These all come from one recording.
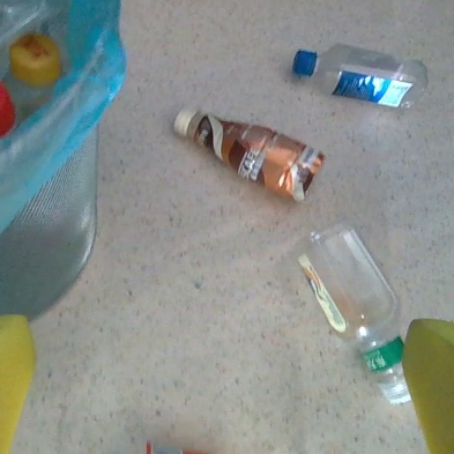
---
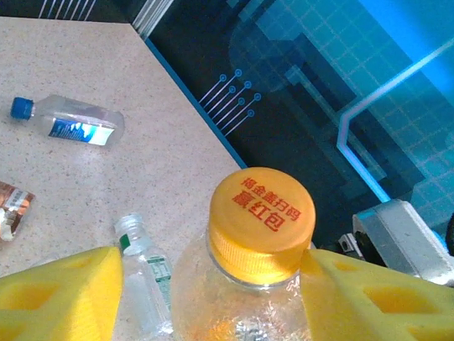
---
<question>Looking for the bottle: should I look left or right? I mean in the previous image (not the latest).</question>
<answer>Right.</answer>
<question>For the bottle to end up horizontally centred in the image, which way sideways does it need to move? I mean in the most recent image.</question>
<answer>Right.</answer>
